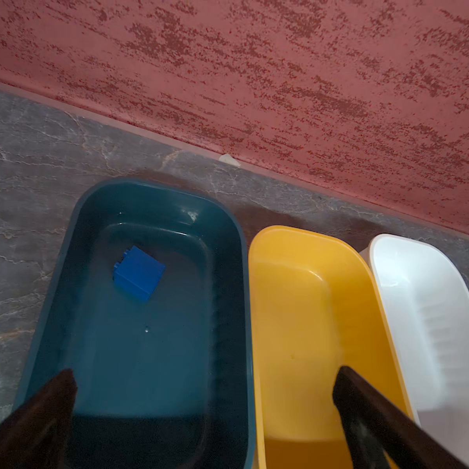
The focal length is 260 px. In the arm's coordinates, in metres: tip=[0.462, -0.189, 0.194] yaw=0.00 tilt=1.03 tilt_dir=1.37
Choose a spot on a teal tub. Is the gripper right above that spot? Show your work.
Teal tub: at (75, 227)
Where the gripper would land: (140, 393)
Gap right in the picture ≈ -0.074 m
Gap up in the picture ≈ 0.114 m
Picture right, in the arm's axes = (cos(yaw), sin(yaw)) = (cos(0.00), sin(0.00)) = (1.000, 0.000)
Picture up, in the arm's axes = (-sin(yaw), cos(yaw)) = (0.000, 1.000)
Move = gap right × picture right + gap up × picture up = -0.074 × (1.000, 0.000) + 0.114 × (0.000, 1.000) = (-0.074, 0.114) m
Target = tip + move = (0.462, -0.189) + (-0.074, 0.114) = (0.388, -0.075) m
Distance to move = √((-0.074)² + 0.114²) = 0.136 m
Lined up (within 0.02 m)? 0.136 ≥ 0.02, so no
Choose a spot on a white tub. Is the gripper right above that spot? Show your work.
White tub: at (401, 284)
Where the gripper would land: (140, 393)
Gap right in the picture ≈ 0.386 m
Gap up in the picture ≈ 0.137 m
Picture right, in the arm's axes = (cos(yaw), sin(yaw)) = (cos(0.00), sin(0.00)) = (1.000, 0.000)
Picture up, in the arm's axes = (-sin(yaw), cos(yaw)) = (0.000, 1.000)
Move = gap right × picture right + gap up × picture up = 0.386 × (1.000, 0.000) + 0.137 × (0.000, 1.000) = (0.386, 0.137) m
Target = tip + move = (0.462, -0.189) + (0.386, 0.137) = (0.848, -0.052) m
Distance to move = √(0.386² + 0.137²) = 0.410 m
Lined up (within 0.02 m)? 0.410 ≥ 0.02, so no
